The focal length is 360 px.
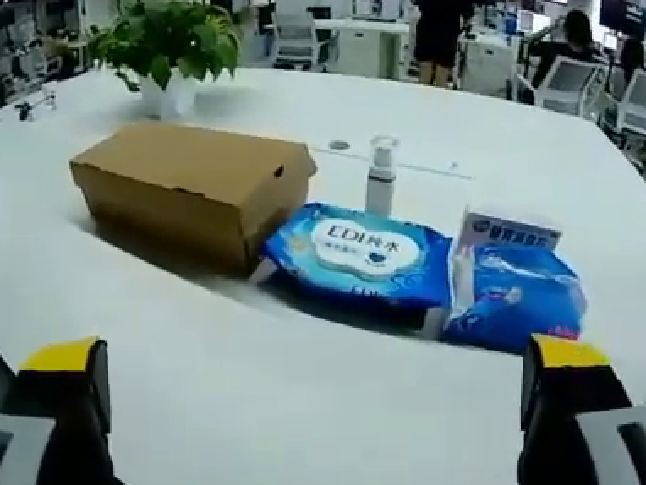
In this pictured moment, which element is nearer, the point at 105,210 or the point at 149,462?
the point at 149,462

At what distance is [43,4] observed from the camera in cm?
369.7

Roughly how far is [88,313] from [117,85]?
119.6cm

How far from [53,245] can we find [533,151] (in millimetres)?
876

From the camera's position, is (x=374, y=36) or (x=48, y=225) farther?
(x=374, y=36)

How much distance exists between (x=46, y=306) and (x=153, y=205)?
0.585ft

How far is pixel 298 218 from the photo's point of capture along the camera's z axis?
1.267 feet

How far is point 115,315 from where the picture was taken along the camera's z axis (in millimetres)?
314

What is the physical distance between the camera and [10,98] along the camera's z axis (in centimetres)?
350.0

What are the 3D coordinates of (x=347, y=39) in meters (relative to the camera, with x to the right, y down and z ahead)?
(0.236, -1.822, 2.843)

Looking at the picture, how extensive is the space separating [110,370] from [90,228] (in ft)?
0.807

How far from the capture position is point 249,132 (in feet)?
2.256

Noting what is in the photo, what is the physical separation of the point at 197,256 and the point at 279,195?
0.117 metres

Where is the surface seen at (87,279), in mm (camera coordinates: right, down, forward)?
(-271, 53, 348)

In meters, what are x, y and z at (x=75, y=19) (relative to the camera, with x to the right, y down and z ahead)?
(-4.541, -3.849, 4.327)

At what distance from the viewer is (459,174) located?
553 mm

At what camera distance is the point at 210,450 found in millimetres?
223

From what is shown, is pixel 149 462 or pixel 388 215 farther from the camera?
pixel 388 215

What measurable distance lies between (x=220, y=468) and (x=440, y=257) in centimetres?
26.6

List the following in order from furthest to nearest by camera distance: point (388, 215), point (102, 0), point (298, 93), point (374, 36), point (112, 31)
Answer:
point (102, 0) → point (374, 36) → point (298, 93) → point (112, 31) → point (388, 215)

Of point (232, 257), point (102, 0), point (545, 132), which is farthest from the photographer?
point (102, 0)

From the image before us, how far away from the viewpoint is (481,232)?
0.362 m

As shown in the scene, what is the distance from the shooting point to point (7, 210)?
44.4 cm
